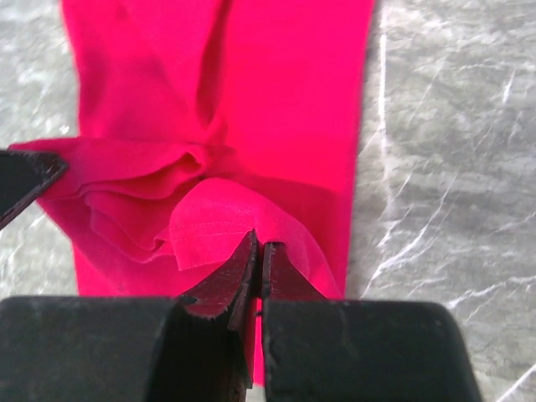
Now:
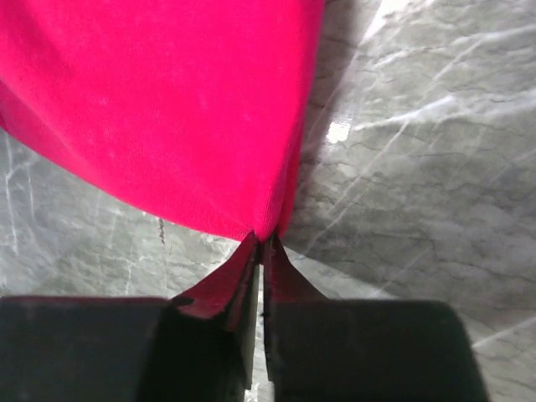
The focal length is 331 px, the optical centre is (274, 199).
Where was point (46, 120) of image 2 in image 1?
hidden
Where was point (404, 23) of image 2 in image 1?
[390, 273]
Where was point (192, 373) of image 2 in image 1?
on the gripper
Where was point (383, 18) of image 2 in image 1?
[381, 270]
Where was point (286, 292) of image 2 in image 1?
on the gripper
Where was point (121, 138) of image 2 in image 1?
hidden
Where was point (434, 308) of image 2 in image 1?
on the gripper
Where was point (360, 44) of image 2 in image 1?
[371, 280]
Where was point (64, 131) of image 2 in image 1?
hidden
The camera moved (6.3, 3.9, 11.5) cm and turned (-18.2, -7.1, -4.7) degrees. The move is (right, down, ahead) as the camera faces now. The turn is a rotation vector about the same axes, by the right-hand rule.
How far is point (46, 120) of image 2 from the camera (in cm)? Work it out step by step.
In image 1: hidden, so can't triangulate
Depth by eye ≈ 17.2 cm
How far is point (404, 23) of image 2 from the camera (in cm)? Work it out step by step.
In image 1: (390, 273)
Lens distortion: small
Corrected for the turn = (390, 273) rotated by (18.2, 7.1, 4.7) degrees = (433, 179)
Shift in y = 179 − 23 = 156 px
Pixels from centre = 179 − 199 = -20 px
Depth = (focal length × move down − pixels from centre × move ahead) ÷ shift = (331 × 3.9 − (-20) × 11.5) ÷ 156 = (1290.9 − (-230)) ÷ 156 = 1520.9 ÷ 156 = 9.7 cm
